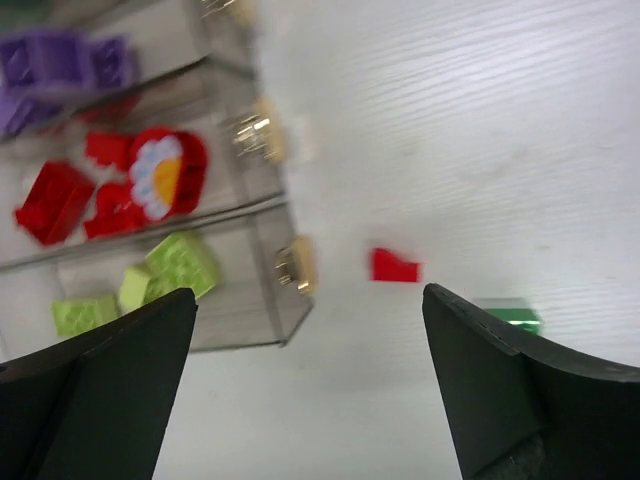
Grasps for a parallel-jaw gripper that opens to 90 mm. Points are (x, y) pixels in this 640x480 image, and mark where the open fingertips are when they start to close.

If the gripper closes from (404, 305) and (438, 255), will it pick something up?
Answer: No

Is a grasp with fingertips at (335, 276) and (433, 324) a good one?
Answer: No

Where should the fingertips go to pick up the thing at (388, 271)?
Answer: [[394, 292], [397, 232]]

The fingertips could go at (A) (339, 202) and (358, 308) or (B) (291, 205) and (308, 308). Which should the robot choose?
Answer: B

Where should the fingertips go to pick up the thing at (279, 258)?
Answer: [[291, 204], [317, 309]]

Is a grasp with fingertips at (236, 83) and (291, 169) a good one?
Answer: No

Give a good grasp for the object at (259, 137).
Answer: [[260, 89], [283, 184]]

